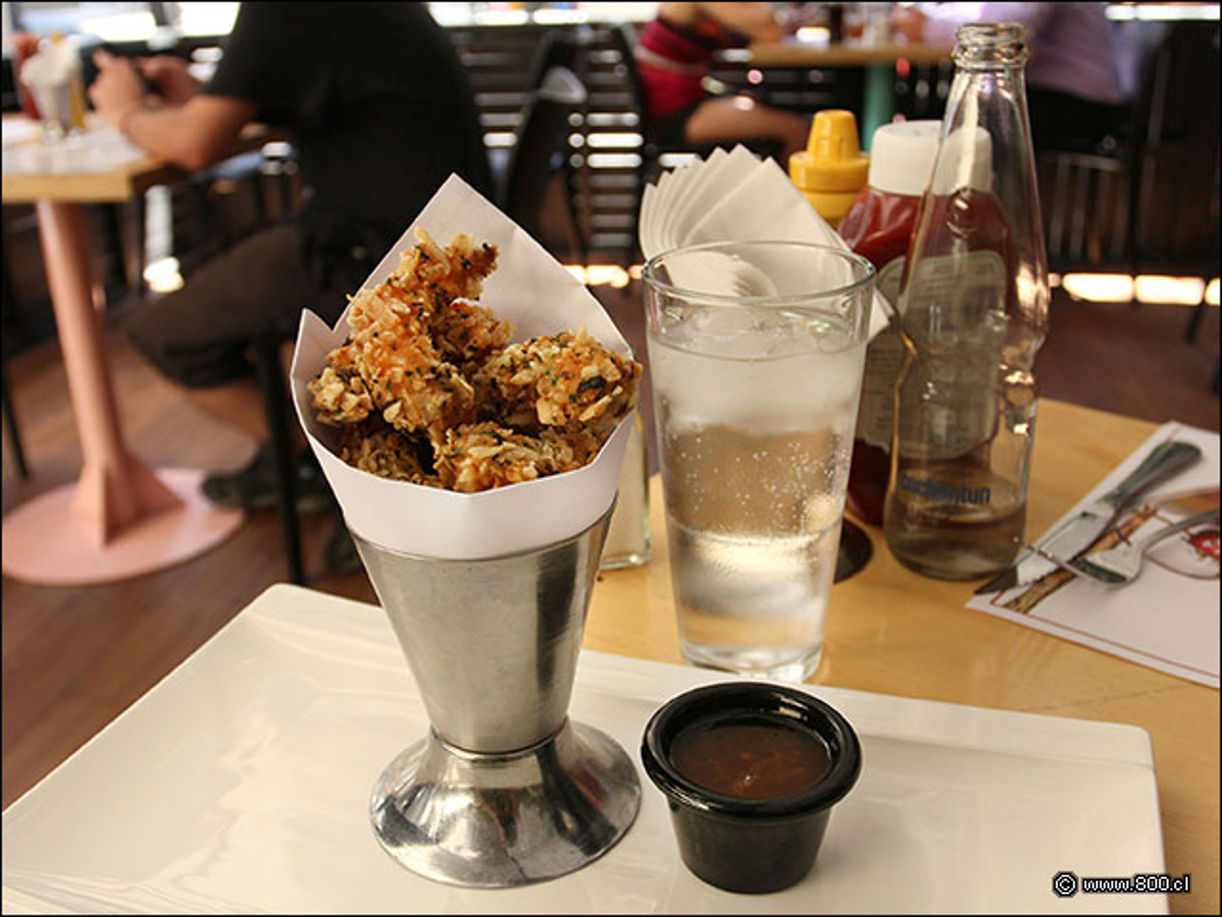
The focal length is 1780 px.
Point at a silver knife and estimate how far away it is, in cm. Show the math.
Pixel: (1095, 516)
Edge pixels: (978, 595), (1194, 446)
Span in pixels = √((1194 - 978)² + (595 - 446)²) = 262 px
Actual span ≈ 11.3 cm
Depth = focal length · actual span / span in pixels = 1780 · 11.3 / 262 = 76.8 cm
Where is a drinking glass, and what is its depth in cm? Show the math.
Pixel: (755, 440)
Edge pixels: (751, 673), (758, 241)
Span in pixels = √((758 - 751)² + (673 - 241)²) = 432 px
Actual span ≈ 14.8 cm
Depth = focal length · actual span / span in pixels = 1780 · 14.8 / 432 = 61.0 cm
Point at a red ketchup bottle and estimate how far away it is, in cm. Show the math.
Pixel: (886, 255)
Edge pixels: (867, 522), (905, 121)
Span in pixels = √((905 - 867)² + (522 - 121)²) = 403 px
Actual span ≈ 16.2 cm
Depth = focal length · actual span / span in pixels = 1780 · 16.2 / 403 = 71.6 cm
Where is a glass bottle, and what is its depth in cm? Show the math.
Pixel: (972, 325)
Edge pixels: (949, 577), (995, 23)
Span in pixels = √((995 - 949)² + (577 - 23)²) = 556 px
Actual span ≈ 22.0 cm
Depth = focal length · actual span / span in pixels = 1780 · 22.0 / 556 = 70.4 cm
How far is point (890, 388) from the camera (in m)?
0.73
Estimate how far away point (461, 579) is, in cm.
50.8
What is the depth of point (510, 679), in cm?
53.7
